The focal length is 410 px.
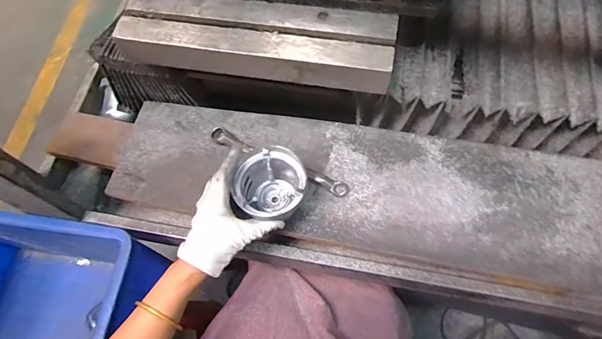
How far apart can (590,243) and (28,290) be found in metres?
0.93

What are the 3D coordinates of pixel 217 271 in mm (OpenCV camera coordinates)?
(-98, 120, 480)

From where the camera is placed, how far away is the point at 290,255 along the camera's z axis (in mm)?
596

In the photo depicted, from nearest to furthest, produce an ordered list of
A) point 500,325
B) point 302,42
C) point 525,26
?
point 302,42, point 525,26, point 500,325

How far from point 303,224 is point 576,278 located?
35.0cm

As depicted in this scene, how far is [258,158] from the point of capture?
53.0 centimetres

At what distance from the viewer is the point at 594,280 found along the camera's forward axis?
0.51 meters

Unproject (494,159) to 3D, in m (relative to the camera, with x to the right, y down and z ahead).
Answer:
(0.275, -0.014, 0.584)

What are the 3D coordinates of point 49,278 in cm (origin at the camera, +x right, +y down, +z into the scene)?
(-48.3, 20.9, 79.2)

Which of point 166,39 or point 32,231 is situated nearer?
point 166,39

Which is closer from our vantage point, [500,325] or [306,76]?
[306,76]

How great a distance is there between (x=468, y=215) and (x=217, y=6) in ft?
1.39

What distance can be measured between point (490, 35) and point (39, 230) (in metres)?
0.68

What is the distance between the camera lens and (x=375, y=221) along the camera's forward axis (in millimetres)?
556

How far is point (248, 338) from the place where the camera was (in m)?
0.62

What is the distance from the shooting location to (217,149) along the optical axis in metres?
0.60

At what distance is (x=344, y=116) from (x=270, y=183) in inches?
6.77

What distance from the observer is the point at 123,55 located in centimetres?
54.5

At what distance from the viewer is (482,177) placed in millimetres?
573

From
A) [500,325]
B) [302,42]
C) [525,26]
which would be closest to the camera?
[302,42]

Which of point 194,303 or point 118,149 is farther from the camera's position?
point 194,303

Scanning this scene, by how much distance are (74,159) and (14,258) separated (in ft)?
1.04

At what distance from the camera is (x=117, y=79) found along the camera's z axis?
0.62m
